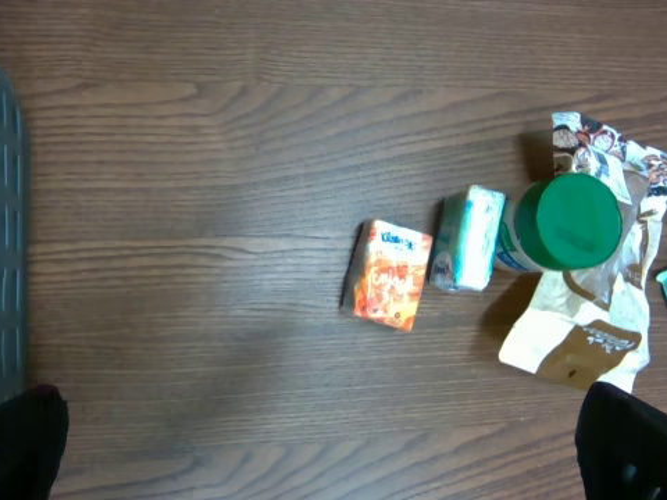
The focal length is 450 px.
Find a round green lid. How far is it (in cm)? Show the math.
Location: (569, 215)
Edges: (518, 229), (619, 214)
Span in the image = sqrt((619 - 518)^2 + (229 - 214)^2) = 102 px
Real span ≈ 6.9 cm
Depth = focal length * real span / span in the image = 450 * 6.9 / 102 = 30.4 cm
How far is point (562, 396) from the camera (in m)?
0.381
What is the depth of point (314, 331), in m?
0.353
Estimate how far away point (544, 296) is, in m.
0.337
